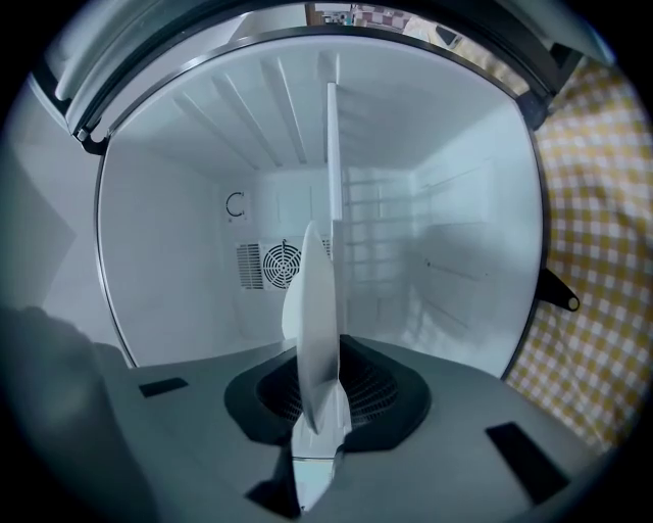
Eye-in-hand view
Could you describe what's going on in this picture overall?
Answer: A fisheye camera looks into an empty, white, box-shaped interior that resembles a portable fridge or cooler, split by an upright divider. White gripper-like parts stick up from the bottom of the view, and a checkered cloth lies off to the right.
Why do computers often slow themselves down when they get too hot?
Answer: They lower their processor speed to produce less heat and protect their parts from damage.
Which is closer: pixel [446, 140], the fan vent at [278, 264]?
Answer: pixel [446, 140]
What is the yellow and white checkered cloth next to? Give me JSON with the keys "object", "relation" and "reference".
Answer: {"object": "yellow and white checkered cloth", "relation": "next to", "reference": "white box-shaped compartment"}
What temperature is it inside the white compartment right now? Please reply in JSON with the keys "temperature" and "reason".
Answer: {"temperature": null, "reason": "The photo can't show how warm or cold the compartment is, so I can't tell."}
